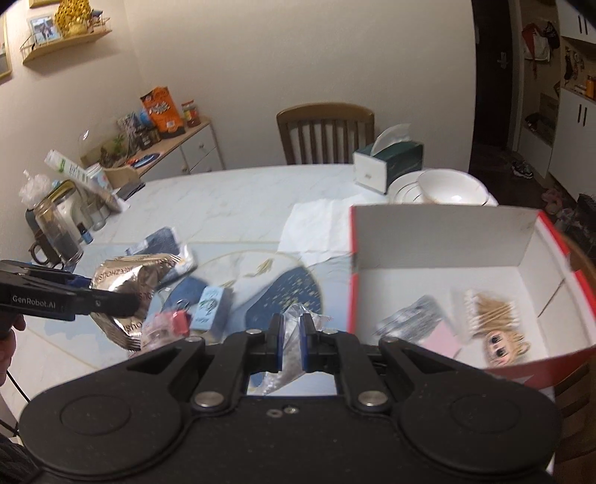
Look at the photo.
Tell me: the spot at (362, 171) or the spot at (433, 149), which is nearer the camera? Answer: The spot at (362, 171).
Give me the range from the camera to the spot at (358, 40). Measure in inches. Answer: Roughly 34.5 in from the viewpoint.
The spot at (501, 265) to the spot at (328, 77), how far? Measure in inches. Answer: Estimated: 41.8 in.
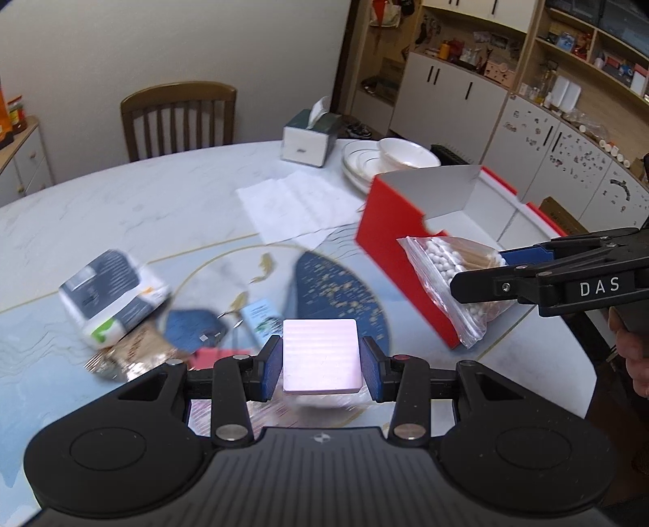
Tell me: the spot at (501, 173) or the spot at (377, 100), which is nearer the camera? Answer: The spot at (501, 173).
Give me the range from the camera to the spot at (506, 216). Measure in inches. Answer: Roughly 18.5 in from the viewpoint.
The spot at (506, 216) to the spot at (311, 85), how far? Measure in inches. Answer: Estimated: 43.1 in.
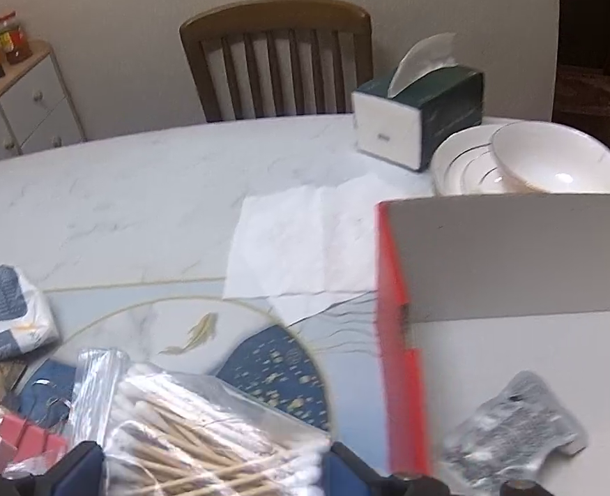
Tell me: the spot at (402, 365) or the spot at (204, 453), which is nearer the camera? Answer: The spot at (204, 453).
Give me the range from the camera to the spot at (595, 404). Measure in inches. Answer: Roughly 12.1 in from the viewpoint.
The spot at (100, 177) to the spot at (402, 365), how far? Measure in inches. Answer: Estimated: 19.5 in.
